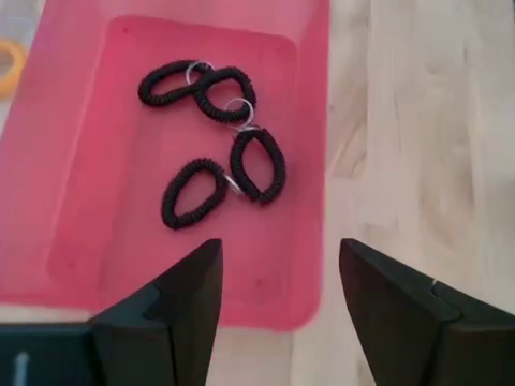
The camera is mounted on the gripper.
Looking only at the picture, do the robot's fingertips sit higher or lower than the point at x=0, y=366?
In the picture, the robot's fingertips appear higher than the point at x=0, y=366.
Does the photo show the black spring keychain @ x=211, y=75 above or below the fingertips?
In the photo, the black spring keychain @ x=211, y=75 is above the fingertips.
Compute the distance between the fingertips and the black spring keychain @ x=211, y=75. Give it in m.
0.212 m, roughly.
